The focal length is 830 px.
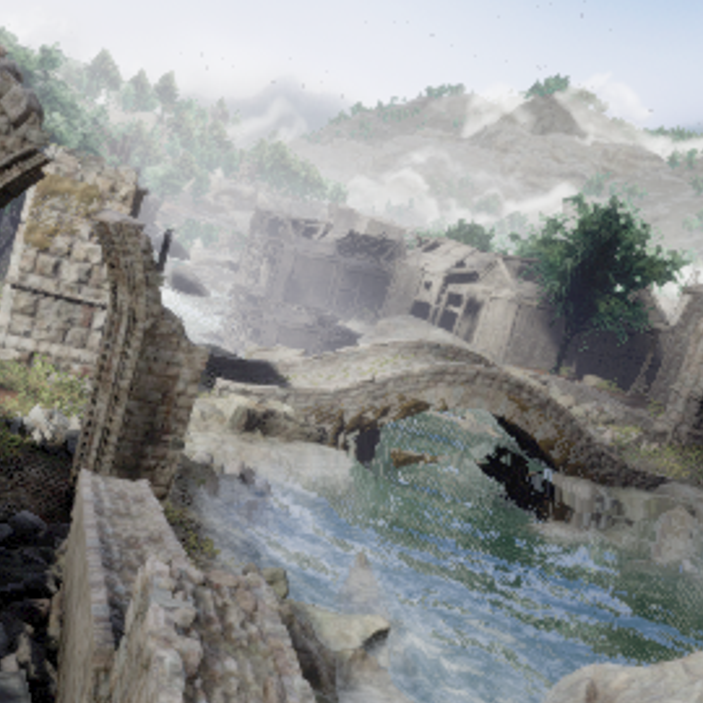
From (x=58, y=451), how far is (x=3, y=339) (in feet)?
23.1

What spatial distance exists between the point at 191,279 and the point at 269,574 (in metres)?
53.8

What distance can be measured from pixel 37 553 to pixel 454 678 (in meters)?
9.83

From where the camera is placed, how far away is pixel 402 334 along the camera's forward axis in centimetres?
6433

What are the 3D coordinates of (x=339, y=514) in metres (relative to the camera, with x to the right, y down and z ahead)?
(-0.35, 4.95, 25.01)

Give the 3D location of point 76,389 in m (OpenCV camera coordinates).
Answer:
(-7.36, 1.06, 22.51)

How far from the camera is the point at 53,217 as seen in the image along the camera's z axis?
23.4 m

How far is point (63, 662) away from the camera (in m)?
8.40

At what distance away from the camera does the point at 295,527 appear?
73.9ft

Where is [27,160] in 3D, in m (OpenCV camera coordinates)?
(-5.03, -2.95, 13.12)

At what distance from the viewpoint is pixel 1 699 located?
7.95 m

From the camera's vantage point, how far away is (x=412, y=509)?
2871 centimetres

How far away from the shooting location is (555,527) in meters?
30.6

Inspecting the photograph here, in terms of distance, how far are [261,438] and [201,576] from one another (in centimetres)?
2119

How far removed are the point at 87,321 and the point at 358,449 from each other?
1089cm

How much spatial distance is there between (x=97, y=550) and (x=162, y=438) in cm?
733

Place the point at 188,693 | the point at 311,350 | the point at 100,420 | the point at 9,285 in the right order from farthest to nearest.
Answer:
the point at 311,350, the point at 9,285, the point at 100,420, the point at 188,693

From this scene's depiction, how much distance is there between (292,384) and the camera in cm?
3170

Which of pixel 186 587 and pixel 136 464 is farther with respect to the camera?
pixel 136 464

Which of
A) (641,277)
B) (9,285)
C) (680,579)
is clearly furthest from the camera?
(641,277)

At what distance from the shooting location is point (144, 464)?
596 inches

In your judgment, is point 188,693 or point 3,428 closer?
point 188,693

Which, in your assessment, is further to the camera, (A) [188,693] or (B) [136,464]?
(B) [136,464]
